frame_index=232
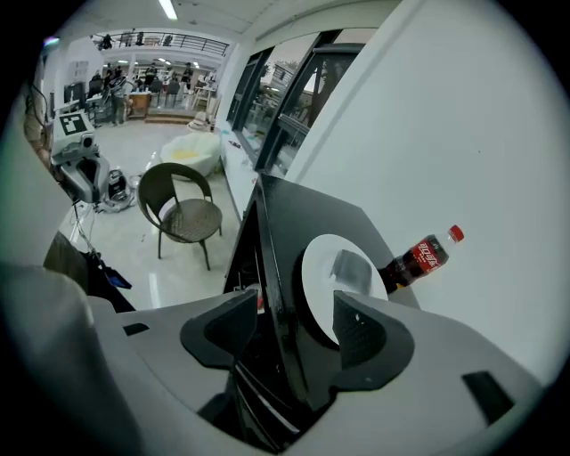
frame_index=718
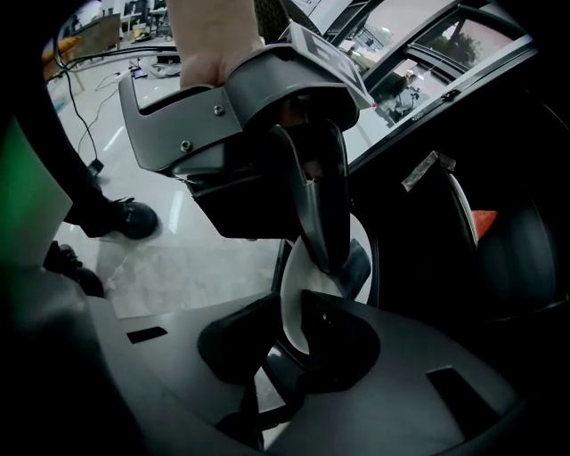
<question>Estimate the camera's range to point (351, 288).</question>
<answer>11.4 cm</answer>
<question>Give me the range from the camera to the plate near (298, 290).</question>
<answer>9.0 cm</answer>
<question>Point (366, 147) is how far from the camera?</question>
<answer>57.0 cm</answer>
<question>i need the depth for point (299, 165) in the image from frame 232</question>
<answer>64.4 cm</answer>
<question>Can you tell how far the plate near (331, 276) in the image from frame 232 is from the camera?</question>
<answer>14.6 cm</answer>
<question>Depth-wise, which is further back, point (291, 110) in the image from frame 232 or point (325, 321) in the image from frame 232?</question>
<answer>Point (291, 110) in the image from frame 232</answer>
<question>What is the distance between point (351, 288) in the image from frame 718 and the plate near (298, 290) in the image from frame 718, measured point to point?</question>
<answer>5.8 cm</answer>
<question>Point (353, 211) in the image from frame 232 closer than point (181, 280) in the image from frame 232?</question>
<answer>Yes</answer>
